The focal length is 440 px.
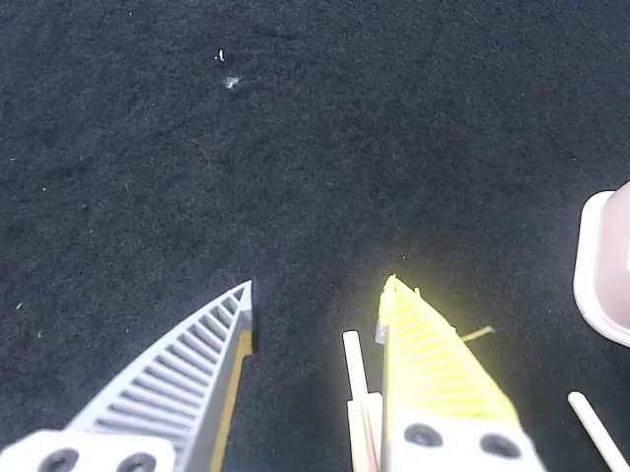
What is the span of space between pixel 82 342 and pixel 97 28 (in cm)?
15.7

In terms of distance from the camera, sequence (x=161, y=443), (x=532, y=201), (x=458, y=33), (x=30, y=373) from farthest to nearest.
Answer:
(x=458, y=33)
(x=532, y=201)
(x=30, y=373)
(x=161, y=443)

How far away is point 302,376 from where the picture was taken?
167 mm

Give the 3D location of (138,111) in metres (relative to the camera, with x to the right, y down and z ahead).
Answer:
(-0.081, -0.057, 0.206)

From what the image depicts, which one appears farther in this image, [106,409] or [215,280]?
[215,280]

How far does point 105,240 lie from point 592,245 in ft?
0.682

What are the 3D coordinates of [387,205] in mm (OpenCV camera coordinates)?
(33, -14, 202)

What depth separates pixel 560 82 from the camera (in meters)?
0.247

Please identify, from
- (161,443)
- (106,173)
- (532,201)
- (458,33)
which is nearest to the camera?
(161,443)

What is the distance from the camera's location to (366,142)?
215 millimetres

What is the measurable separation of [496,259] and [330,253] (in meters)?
0.074

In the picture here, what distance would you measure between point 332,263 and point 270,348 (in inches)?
1.71

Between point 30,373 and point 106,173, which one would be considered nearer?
point 30,373

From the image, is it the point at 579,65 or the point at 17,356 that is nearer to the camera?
the point at 17,356

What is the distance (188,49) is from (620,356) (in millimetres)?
243

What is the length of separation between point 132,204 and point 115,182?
13 mm

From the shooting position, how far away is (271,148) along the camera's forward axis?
0.207 meters

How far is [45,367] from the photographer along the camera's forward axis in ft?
0.515

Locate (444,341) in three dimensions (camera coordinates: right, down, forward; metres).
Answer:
(0.030, 0.025, 0.105)

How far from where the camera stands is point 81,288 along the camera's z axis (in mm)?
170

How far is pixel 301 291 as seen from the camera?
0.181 meters

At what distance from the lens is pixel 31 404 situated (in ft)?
0.496

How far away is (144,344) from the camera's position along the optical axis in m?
0.164
